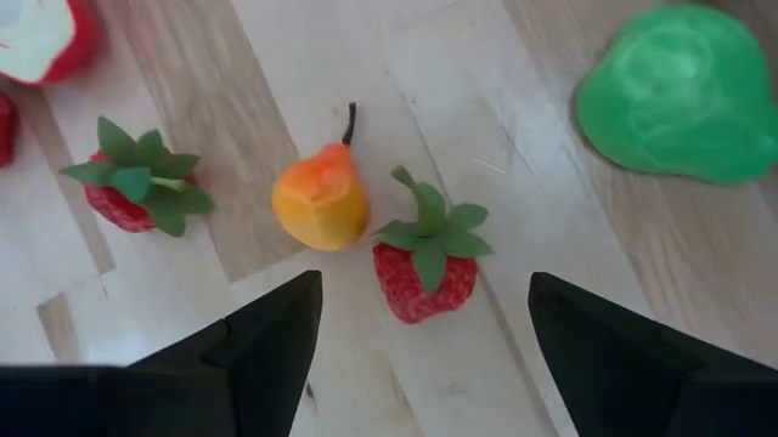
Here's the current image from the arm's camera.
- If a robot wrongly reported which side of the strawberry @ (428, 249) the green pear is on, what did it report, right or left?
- left
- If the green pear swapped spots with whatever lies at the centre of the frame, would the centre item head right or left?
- right
